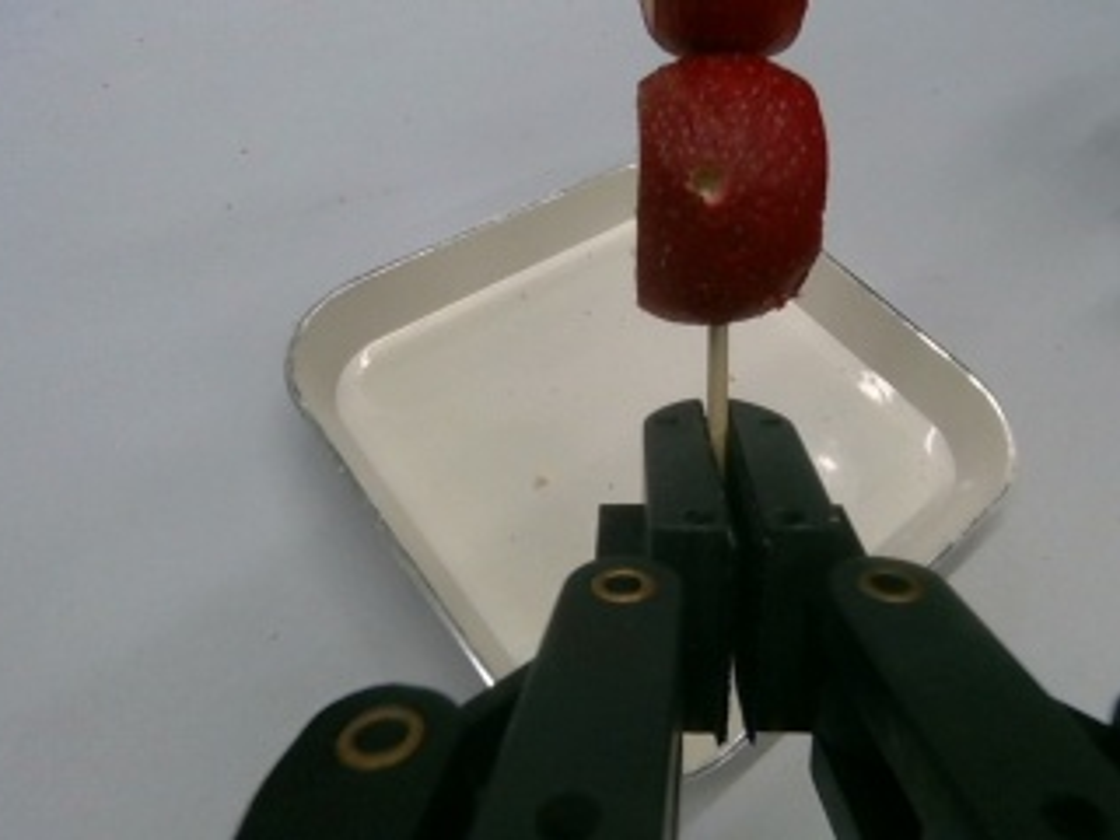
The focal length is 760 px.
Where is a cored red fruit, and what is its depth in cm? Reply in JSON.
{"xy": [733, 152], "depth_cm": 8.1}
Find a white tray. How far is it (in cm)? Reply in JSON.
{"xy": [488, 365], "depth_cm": 21.3}
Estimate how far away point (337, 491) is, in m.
0.189
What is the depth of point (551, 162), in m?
0.269
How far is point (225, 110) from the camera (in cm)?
26.6
